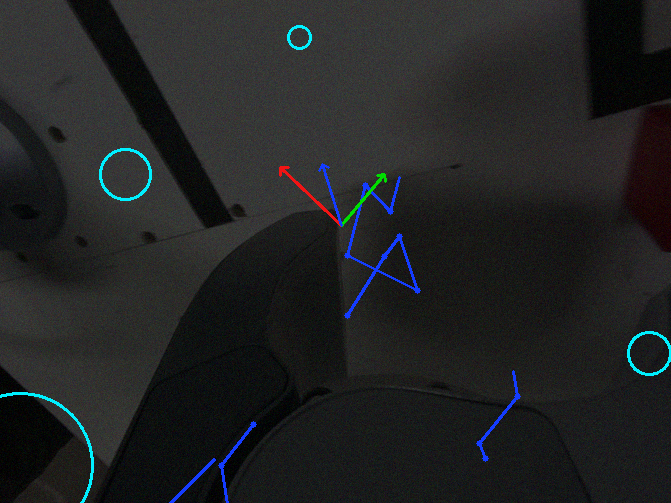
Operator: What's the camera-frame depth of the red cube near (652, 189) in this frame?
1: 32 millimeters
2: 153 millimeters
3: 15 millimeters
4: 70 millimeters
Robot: 2
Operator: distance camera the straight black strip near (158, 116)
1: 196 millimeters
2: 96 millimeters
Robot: 1
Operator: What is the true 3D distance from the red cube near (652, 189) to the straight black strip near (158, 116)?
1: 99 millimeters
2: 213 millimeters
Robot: 2
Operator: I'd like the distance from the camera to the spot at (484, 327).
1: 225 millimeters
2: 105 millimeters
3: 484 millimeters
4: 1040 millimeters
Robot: 1
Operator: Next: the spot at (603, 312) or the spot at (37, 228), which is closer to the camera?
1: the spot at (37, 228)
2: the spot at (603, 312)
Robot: 2
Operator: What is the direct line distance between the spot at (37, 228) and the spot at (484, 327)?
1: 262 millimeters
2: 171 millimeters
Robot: 1
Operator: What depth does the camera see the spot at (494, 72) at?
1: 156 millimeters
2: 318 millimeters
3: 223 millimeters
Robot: 1
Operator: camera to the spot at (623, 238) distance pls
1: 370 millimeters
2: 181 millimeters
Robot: 2
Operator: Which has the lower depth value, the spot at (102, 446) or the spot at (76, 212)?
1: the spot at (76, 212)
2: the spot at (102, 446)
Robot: 1
